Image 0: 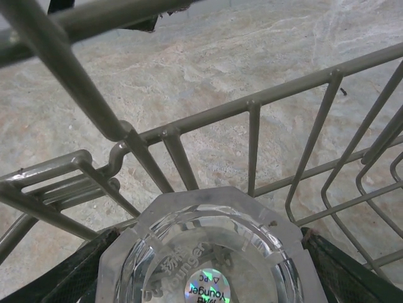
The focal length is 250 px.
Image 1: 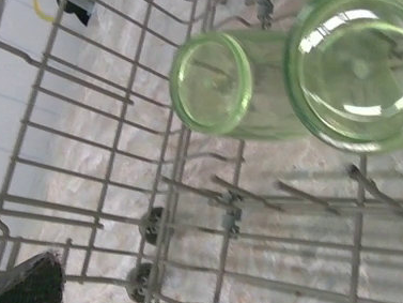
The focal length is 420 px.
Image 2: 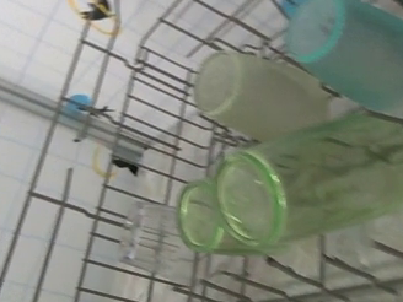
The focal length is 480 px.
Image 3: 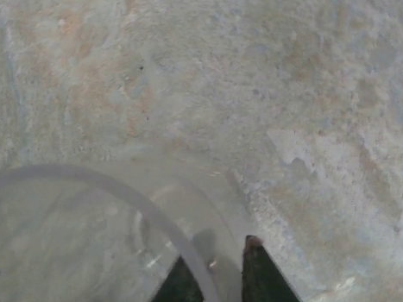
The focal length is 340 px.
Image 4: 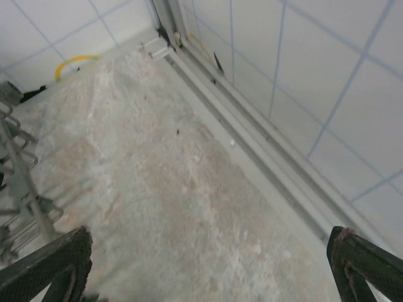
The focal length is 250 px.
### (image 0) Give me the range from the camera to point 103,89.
13.4 inches.

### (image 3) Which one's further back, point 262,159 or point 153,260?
Point 153,260.

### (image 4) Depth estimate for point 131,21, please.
14.8 inches.

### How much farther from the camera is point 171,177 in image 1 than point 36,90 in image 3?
9.8 inches.

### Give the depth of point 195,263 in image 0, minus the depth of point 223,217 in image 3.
-2.7 inches.

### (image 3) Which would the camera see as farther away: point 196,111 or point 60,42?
Point 60,42.

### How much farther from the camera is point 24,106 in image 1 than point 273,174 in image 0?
20.3 inches.

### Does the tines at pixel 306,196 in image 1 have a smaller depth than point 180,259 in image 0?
No.

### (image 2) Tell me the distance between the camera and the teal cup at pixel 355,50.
13.1 inches.

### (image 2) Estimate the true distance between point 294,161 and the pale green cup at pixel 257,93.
4.9 inches.

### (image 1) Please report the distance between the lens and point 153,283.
15.9 inches.

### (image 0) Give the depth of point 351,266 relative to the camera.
2.5 inches.

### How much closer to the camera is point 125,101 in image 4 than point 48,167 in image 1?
12.6 inches.

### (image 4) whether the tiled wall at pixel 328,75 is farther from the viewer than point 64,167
No.

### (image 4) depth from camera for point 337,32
6.2 inches.

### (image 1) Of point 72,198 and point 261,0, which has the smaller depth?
Point 261,0.

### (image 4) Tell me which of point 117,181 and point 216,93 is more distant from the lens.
Point 216,93.

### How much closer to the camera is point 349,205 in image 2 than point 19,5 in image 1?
16.6 inches.

